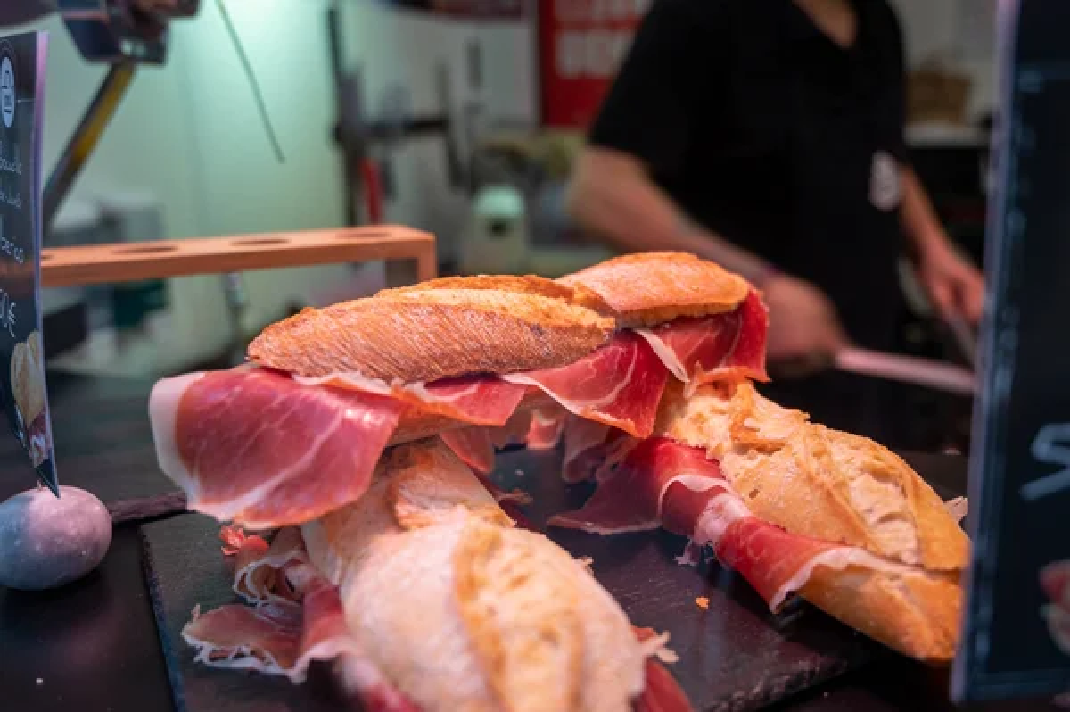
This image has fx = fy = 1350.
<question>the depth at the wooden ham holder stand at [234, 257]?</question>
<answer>roughly 35.2 inches</answer>
